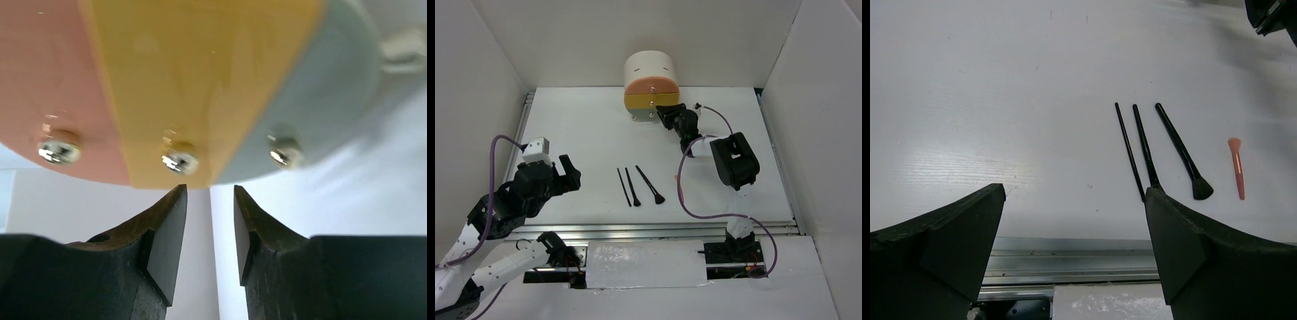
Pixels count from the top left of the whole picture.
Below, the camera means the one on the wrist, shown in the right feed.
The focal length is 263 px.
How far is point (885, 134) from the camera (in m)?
0.364
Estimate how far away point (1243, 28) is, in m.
0.545
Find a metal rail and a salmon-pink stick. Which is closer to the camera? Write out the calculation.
Metal rail: pixel (1070, 256), depth ≈ 41.3 cm
Salmon-pink stick: pixel (1235, 168), depth ≈ 49.0 cm
Depths: 41.3 < 49.0
Answer: metal rail
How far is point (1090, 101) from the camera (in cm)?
44.2
